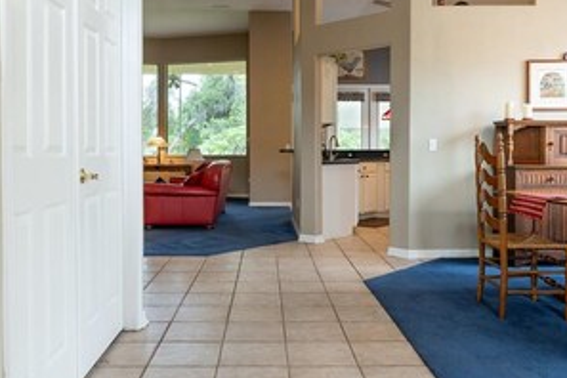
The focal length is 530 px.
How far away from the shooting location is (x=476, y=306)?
3859 millimetres

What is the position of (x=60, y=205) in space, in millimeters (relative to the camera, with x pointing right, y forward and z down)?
(-921, 2169, 63)

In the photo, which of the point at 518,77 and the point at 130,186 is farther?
the point at 518,77

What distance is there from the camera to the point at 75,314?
240 centimetres

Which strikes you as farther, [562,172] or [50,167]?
[562,172]

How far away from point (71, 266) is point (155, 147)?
898 centimetres

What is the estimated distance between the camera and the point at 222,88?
39.1 feet

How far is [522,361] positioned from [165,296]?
245 cm

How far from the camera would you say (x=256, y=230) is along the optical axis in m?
7.53

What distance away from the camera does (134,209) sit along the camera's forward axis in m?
3.24

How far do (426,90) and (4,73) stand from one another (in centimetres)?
459

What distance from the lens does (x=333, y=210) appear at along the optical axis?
6.83 m

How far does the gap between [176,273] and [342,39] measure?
3239 mm

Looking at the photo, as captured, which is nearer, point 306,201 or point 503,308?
point 503,308

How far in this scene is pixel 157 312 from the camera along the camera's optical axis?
3681 mm

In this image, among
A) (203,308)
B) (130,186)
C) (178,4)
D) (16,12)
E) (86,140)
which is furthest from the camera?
(178,4)

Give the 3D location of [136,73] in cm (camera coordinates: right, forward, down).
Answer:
(-91, 323, -72)

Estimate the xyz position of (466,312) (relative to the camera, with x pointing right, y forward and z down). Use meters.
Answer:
(1.23, 3.71, 0.82)

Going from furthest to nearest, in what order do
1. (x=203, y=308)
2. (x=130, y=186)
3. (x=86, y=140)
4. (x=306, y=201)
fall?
(x=306, y=201) → (x=203, y=308) → (x=130, y=186) → (x=86, y=140)

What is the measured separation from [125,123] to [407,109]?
10.8 feet

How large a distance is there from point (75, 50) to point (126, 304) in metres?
1.64

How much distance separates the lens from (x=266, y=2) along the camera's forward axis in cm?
970

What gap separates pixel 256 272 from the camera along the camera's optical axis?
496cm
